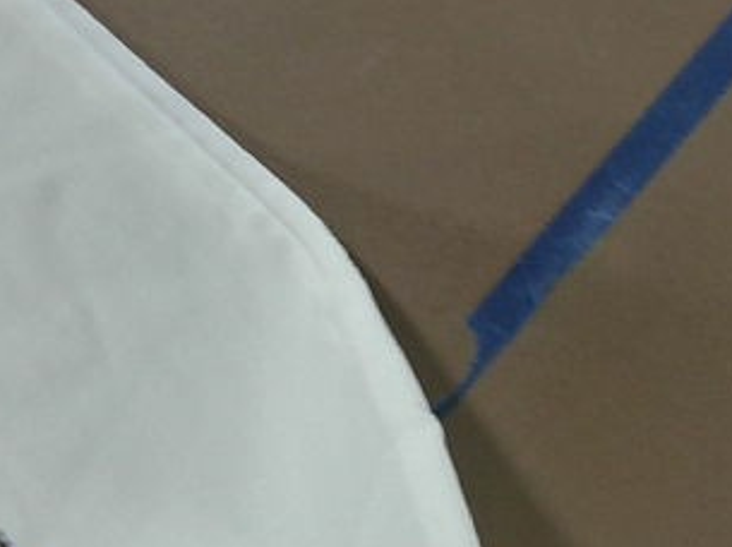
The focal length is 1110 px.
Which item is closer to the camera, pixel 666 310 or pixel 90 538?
pixel 666 310

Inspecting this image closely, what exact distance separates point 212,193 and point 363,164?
3.3cm

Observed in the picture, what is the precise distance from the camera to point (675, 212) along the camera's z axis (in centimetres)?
22.6

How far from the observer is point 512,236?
23.5cm

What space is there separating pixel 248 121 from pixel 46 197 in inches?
1.89

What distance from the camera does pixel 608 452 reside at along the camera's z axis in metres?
0.232

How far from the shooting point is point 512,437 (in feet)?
0.776

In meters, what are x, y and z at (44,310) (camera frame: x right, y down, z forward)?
(-0.070, 0.008, 0.254)

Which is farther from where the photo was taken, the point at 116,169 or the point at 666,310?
the point at 116,169

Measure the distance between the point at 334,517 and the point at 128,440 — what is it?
0.161ft

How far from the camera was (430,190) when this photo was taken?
9.40 inches

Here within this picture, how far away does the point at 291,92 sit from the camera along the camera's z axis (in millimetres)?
246

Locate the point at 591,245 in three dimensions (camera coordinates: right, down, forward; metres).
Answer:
(0.047, -0.006, 0.231)

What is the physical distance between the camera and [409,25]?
0.238 metres

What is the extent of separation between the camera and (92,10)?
25.6 cm

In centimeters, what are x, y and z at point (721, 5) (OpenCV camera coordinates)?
(7.3, -5.5, 22.2)

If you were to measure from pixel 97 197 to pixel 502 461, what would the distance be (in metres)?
0.106

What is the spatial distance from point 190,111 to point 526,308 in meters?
0.085

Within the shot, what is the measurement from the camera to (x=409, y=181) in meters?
0.240
